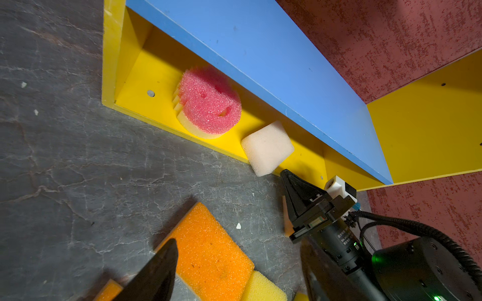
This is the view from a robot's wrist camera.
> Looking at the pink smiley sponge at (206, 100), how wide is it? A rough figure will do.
around 98 millimeters
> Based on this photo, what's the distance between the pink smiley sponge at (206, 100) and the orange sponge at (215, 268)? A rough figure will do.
around 201 millimeters
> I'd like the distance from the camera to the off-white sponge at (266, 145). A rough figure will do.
around 297 millimeters
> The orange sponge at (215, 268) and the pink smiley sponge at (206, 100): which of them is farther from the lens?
the pink smiley sponge
